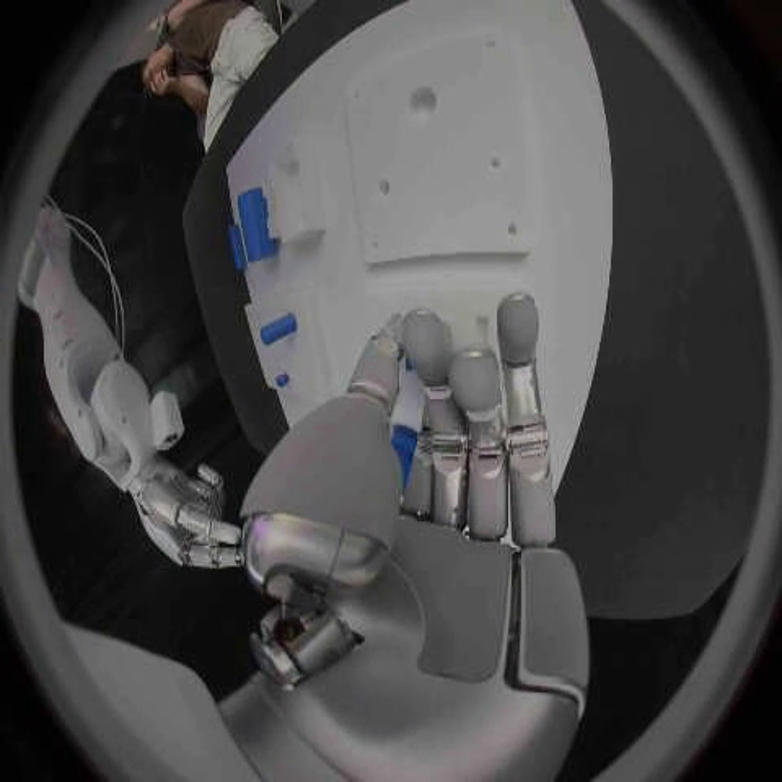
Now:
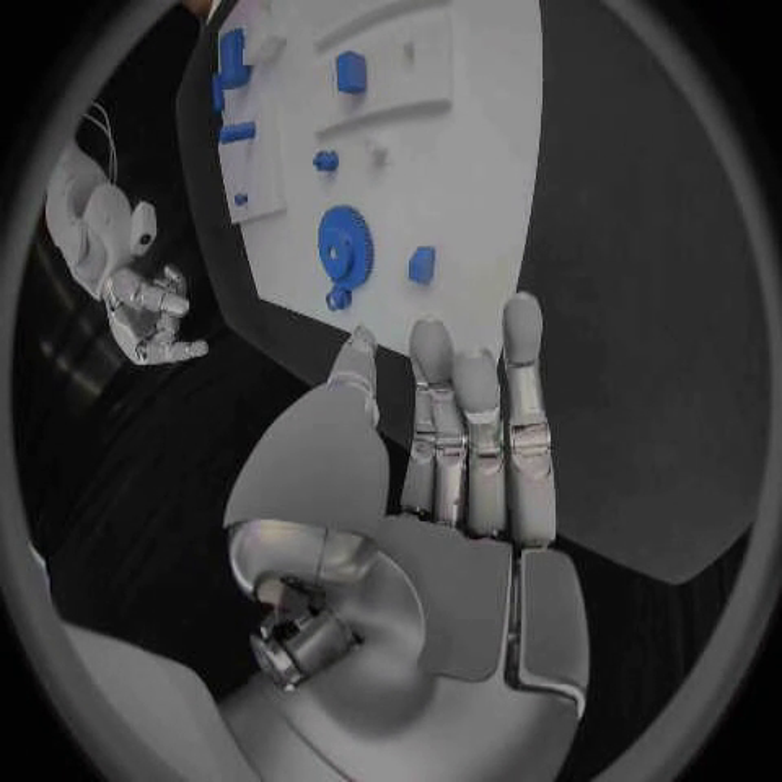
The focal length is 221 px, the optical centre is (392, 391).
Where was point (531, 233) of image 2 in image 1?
[568, 464]
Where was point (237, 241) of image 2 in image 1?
[269, 394]
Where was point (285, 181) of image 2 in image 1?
[334, 380]
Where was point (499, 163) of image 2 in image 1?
[551, 424]
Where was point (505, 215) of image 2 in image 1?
[551, 457]
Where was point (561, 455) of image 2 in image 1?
[583, 572]
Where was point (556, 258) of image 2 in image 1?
[584, 476]
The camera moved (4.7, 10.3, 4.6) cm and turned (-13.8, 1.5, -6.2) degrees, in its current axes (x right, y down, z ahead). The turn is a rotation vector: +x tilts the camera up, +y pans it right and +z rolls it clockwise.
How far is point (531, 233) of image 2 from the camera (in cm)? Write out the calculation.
Match in image 1: (568, 464)
Lens distortion: too large to triangulate
Depth by eye ≈ 10.5 cm
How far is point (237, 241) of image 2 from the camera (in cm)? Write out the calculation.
Match in image 1: (269, 394)
Lens distortion: too large to triangulate
Depth by eye ≈ 29.1 cm
